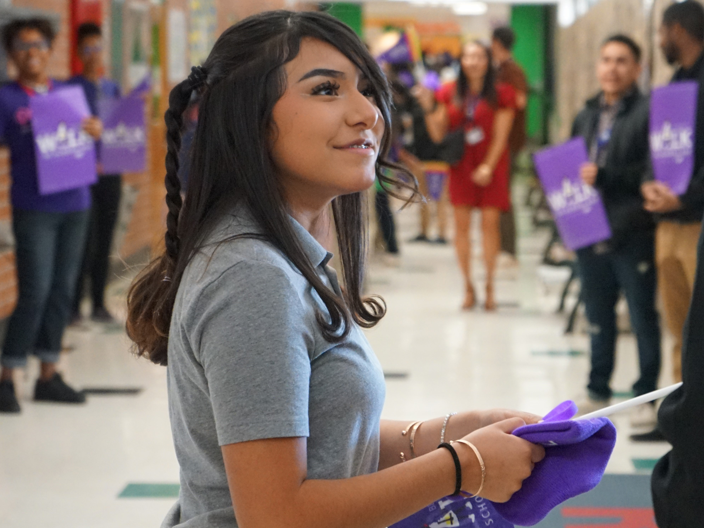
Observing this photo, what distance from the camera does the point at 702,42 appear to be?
24.8ft

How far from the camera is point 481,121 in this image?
1317 centimetres

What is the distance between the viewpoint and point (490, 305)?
45.1ft

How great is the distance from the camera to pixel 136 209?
17.4 meters

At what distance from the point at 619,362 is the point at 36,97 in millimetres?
3918

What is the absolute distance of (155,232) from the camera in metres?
3.27

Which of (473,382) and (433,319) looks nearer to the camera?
(473,382)

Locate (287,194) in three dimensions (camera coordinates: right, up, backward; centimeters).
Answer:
(-9, 10, -263)

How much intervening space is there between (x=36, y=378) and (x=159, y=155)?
820 cm

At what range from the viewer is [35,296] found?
862 cm

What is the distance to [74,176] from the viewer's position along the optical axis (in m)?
8.88

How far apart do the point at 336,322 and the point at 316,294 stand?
0.18 ft

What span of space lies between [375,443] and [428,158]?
52.3ft

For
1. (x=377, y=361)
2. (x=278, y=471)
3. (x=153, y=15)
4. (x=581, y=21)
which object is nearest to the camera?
(x=278, y=471)

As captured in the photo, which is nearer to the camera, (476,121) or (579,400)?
(579,400)

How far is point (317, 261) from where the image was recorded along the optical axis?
251 centimetres

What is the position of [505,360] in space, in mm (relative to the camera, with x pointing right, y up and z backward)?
(907, -571, -10789)

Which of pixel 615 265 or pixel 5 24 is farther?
pixel 5 24

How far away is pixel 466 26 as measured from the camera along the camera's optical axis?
45.7m

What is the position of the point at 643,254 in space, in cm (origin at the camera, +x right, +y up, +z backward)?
(127, 4, -799)

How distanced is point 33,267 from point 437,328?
14.9 feet

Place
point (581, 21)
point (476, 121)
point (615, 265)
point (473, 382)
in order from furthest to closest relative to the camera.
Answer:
point (581, 21), point (476, 121), point (473, 382), point (615, 265)

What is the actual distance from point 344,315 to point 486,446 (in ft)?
0.88
